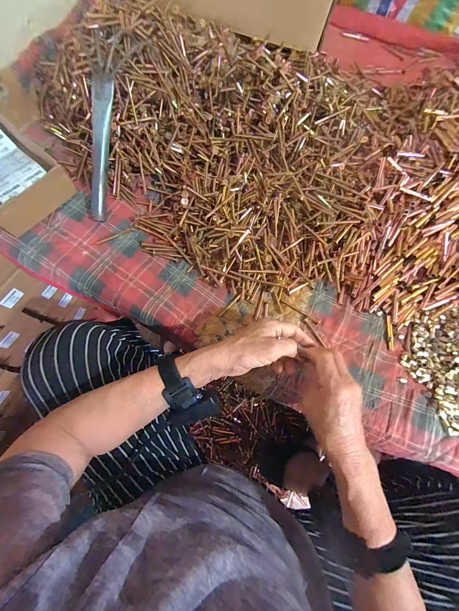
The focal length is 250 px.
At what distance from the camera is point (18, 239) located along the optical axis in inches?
16.89

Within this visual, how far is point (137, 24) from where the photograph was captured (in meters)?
0.427

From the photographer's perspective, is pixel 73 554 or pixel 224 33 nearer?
pixel 73 554

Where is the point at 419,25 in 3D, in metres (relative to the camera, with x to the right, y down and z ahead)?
(0.469, -0.693, 0.628)

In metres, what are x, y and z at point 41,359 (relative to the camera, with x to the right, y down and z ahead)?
(-0.227, 0.066, 0.307)

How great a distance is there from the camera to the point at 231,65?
0.490 metres

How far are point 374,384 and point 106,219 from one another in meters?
0.531

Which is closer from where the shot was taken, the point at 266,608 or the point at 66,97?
the point at 266,608

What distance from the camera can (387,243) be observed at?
1.420 ft

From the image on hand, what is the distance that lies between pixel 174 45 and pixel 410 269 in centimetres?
58.6

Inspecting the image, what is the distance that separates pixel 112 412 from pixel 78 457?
51mm

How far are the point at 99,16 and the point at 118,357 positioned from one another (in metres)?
0.591

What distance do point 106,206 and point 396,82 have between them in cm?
71.6

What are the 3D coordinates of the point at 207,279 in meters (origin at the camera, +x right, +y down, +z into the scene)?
(-0.037, -0.044, 0.431)

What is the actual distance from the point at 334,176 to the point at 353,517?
514mm

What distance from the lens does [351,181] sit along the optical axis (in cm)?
45.6

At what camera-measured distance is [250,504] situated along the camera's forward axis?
34.0 centimetres

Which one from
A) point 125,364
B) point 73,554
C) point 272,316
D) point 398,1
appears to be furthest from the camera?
point 398,1

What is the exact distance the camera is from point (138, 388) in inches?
11.56

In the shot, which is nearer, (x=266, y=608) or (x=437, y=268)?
(x=266, y=608)

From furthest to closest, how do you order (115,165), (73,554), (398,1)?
(398,1) > (115,165) > (73,554)

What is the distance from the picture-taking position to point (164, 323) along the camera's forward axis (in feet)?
1.349

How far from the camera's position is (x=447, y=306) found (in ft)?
1.368
